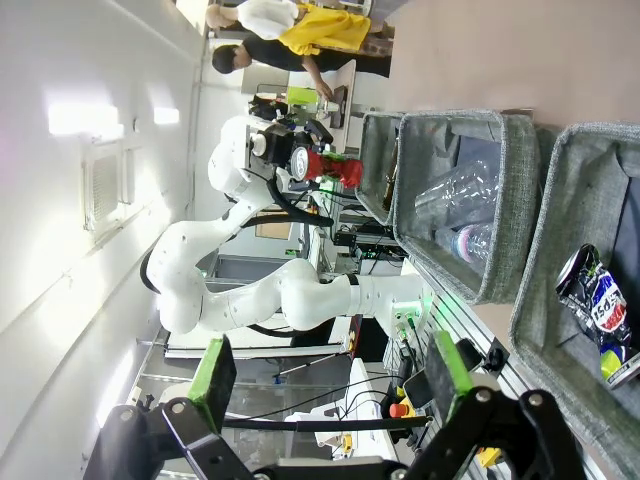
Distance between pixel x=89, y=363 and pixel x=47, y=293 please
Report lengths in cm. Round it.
Somewhere around 84 centimeters.
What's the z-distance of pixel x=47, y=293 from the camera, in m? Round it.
Pixel x=47, y=293 sits about 1.88 meters away.
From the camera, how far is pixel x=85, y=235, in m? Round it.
Roughly 2.41 meters.
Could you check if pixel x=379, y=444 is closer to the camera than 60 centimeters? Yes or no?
No
